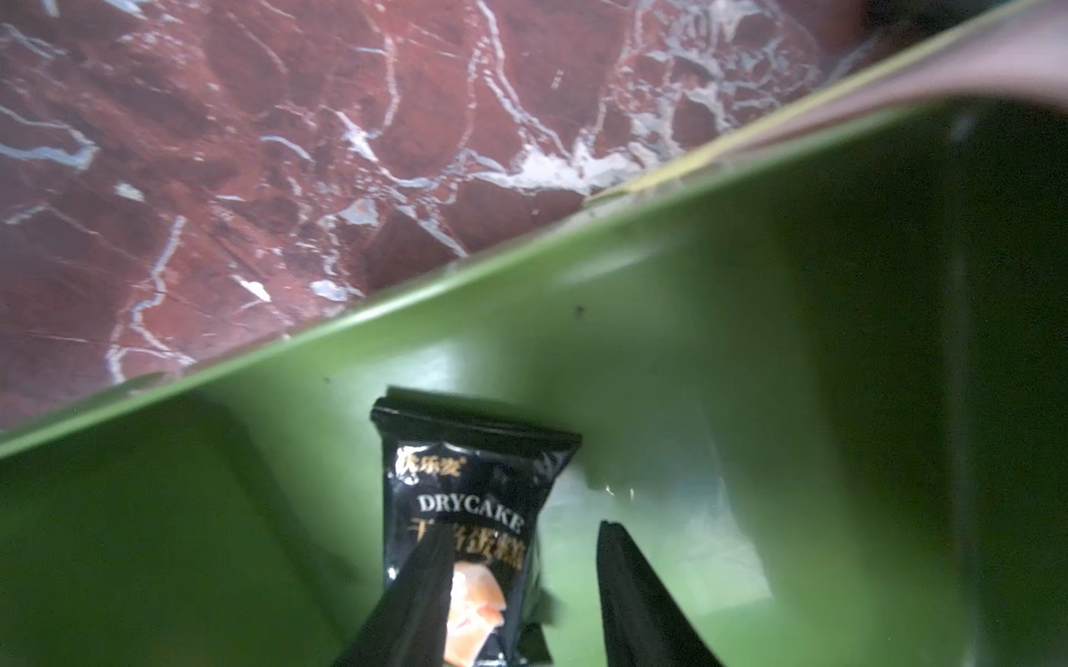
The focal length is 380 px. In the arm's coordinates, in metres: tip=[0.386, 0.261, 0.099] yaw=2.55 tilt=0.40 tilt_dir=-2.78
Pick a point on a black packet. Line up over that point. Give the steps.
Black packet: at (474, 462)
Where the gripper would land: (516, 511)
Gap right in the picture ≈ -0.012 m
Gap up in the picture ≈ 0.014 m
Picture right, in the arm's axes = (cos(yaw), sin(yaw)) = (cos(2.55), sin(2.55)) = (-0.830, 0.558)
Picture up, in the arm's axes = (-sin(yaw), cos(yaw)) = (-0.558, -0.830)
Move = gap right × picture right + gap up × picture up = -0.012 × (-0.830, 0.558) + 0.014 × (-0.558, -0.830) = (0.002, -0.018) m
New position = tip + move = (0.386, 0.261) + (0.002, -0.018) = (0.388, 0.243) m
Length of the move = √(0.002² + (-0.018)²) = 0.018 m
Lined up already (within 0.02 m)? 0.018 < 0.02, so yes
